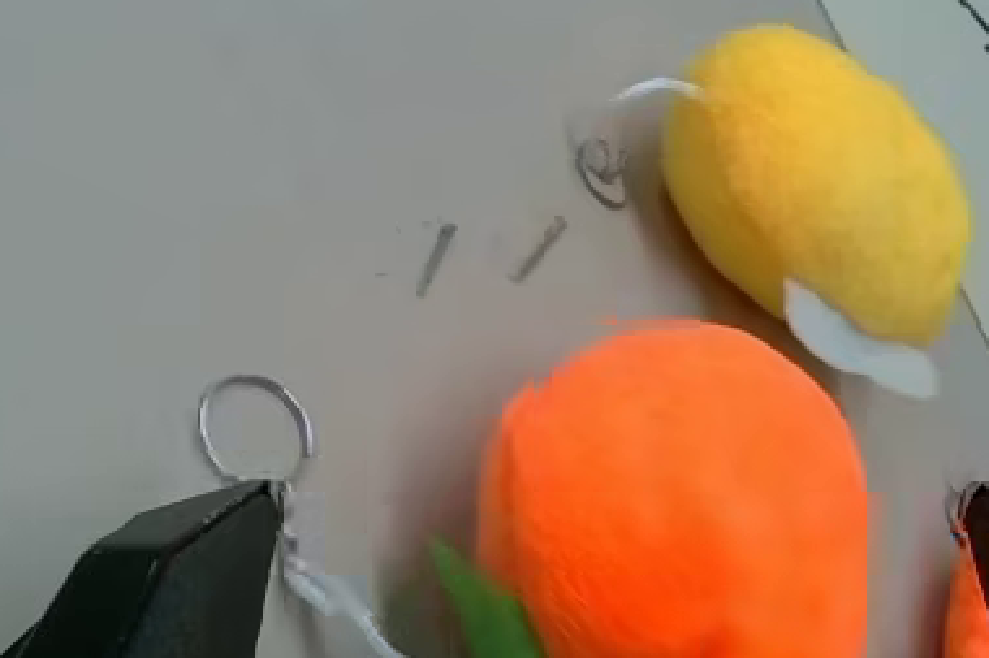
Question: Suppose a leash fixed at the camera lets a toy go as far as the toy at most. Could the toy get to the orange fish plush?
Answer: yes

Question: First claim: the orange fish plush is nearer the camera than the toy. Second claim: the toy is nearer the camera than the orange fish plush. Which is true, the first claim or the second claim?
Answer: the first claim

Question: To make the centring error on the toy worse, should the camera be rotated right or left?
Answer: left

